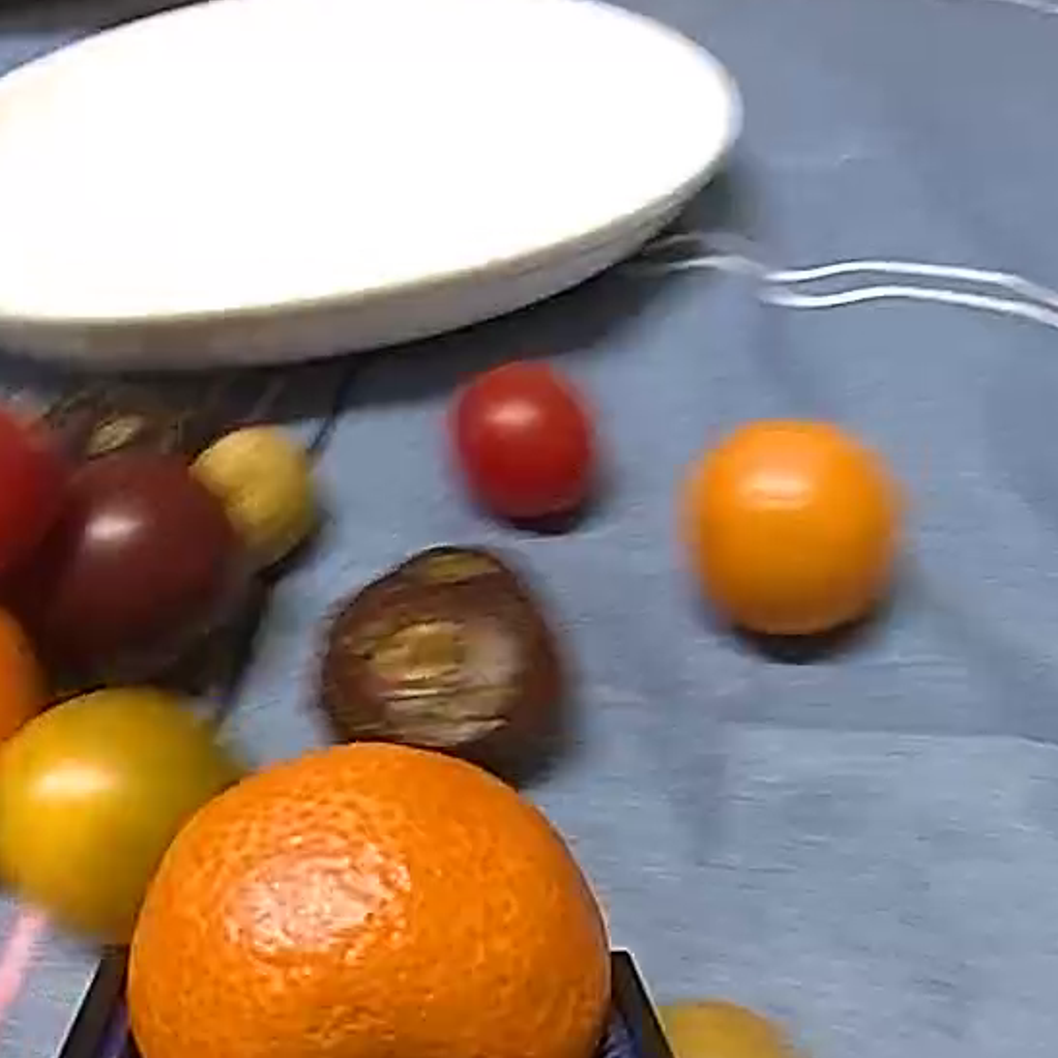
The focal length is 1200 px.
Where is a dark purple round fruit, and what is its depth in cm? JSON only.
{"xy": [144, 558], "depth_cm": 19.6}
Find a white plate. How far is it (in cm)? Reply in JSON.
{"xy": [293, 173], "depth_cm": 35.2}
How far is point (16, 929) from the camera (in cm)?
18.6
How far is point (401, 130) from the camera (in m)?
0.36
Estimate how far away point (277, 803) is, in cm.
10.5
